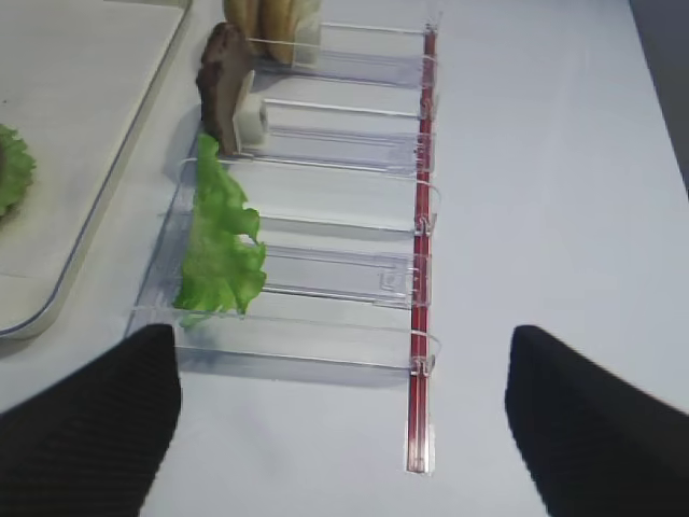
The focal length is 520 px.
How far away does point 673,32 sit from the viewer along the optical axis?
20.73 inches

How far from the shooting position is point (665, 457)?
0.067 m

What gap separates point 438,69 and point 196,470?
37.9cm

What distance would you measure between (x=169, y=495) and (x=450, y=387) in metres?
0.168

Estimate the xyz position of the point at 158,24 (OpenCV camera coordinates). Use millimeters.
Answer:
(-177, -204, 497)

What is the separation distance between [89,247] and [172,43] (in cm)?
22.1

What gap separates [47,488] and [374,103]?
0.416m

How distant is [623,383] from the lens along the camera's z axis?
0.091 meters

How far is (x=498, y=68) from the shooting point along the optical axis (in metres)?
0.484

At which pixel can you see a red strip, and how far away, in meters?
(420, 248), 0.374 meters

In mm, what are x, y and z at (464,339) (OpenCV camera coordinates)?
(75, 62, 337)

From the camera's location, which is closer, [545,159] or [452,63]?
[545,159]

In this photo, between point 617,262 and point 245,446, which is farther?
point 617,262

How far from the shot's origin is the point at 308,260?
1.198 ft

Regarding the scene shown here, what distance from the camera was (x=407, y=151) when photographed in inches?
16.71

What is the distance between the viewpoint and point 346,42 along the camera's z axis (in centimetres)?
49.6

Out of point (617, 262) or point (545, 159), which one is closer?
point (617, 262)

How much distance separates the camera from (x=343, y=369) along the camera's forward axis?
0.323 m
